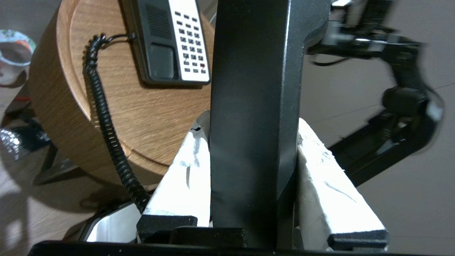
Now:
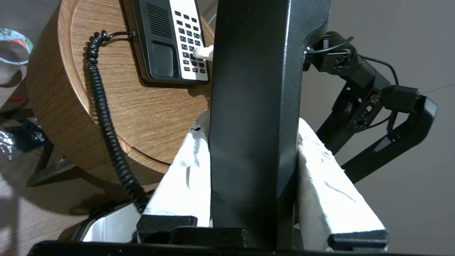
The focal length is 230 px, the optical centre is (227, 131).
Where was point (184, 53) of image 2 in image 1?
[184, 54]
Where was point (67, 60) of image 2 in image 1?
[66, 64]
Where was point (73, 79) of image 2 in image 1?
[72, 83]
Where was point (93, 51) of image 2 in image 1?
[92, 54]
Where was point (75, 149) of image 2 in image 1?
[77, 151]
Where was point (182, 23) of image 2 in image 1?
[182, 23]
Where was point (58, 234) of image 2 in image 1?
[65, 232]
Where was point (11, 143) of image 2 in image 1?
[17, 143]
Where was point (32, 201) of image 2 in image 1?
[39, 199]
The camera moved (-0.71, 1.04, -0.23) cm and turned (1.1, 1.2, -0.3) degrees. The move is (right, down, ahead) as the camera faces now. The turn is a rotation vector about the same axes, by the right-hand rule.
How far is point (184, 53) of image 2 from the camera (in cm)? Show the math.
Same point in image 1: (184, 54)
Lens distortion: small
Corrected for the turn = (184, 54) rotated by (-1.1, -1.2, 0.3) degrees = (180, 58)
Parallax in y = 58 − 53 = 5 px, too small to triangulate
Estimated depth ≈ 42.2 cm
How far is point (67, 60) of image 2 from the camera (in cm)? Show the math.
Same point in image 1: (66, 64)
Lens distortion: small
Corrected for the turn = (66, 64) rotated by (-1.1, -1.2, 0.3) degrees = (60, 67)
Parallax in x = 60 − 67 = -7 px, too small to triangulate
Estimated depth ≈ 28.9 cm
